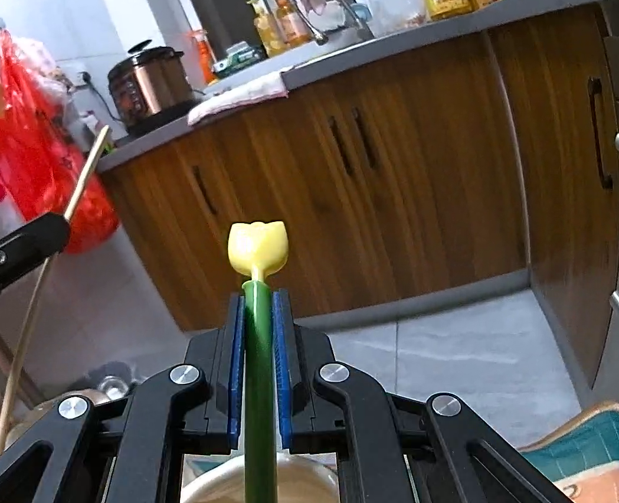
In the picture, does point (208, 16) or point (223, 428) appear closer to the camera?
point (223, 428)

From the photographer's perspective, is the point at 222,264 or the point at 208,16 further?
the point at 208,16

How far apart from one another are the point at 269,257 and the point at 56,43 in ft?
4.347

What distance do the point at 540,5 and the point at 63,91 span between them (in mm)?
1070

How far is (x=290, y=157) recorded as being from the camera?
90.5 centimetres

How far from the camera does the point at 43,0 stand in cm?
79.5

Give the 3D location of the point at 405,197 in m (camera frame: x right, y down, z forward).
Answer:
(0.248, -0.134, 0.908)

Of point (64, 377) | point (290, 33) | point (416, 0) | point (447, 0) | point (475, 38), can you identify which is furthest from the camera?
point (290, 33)

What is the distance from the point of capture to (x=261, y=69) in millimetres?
1315

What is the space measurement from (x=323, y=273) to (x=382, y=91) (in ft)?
1.745

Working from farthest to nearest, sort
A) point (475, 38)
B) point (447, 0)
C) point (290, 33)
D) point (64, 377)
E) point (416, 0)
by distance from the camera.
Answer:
point (290, 33), point (416, 0), point (447, 0), point (64, 377), point (475, 38)

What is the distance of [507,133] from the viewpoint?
777 mm

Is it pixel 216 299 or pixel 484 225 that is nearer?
pixel 484 225

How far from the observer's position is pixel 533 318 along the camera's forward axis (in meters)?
0.885

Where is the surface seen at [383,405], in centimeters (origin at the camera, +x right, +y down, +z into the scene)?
(1.7, 3.4, 7.4)

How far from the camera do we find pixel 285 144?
35.06 inches

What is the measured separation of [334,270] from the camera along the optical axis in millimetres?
1050

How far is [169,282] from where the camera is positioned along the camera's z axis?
119.7 centimetres

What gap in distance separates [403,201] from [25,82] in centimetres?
108.2

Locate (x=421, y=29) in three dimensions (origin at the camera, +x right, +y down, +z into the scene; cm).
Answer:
(26.9, -48.5, 68.2)

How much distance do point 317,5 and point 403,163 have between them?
2.091 ft

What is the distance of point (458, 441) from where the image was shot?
63 mm

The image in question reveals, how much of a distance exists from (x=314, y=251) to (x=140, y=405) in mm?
964
